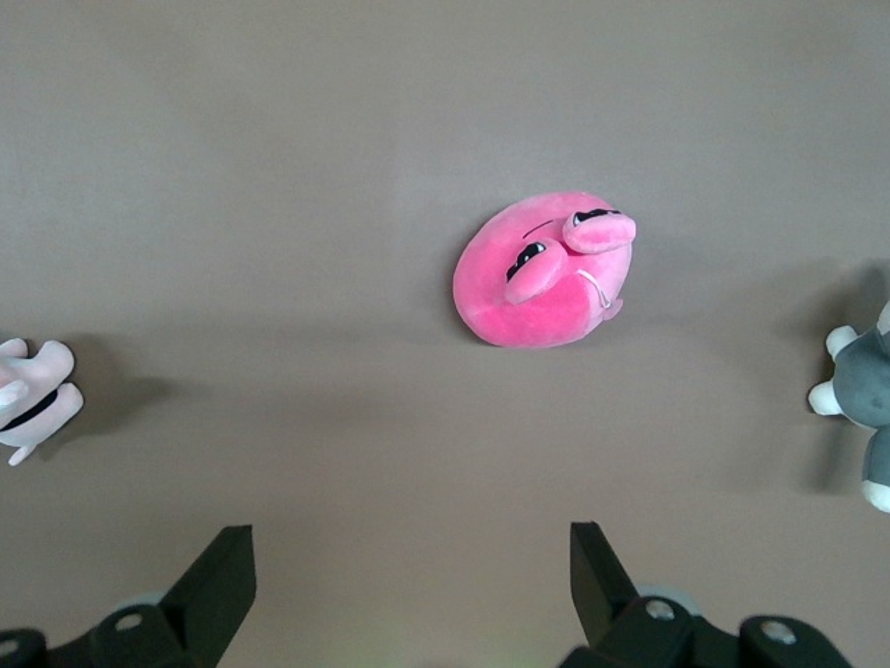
Centering the claw on the pink toy located at [543, 272] means moving it 9.5 cm right and 7.9 cm up.
The approach-axis offset between the TCP and the pink toy located at [543, 272] is 30.7 cm.
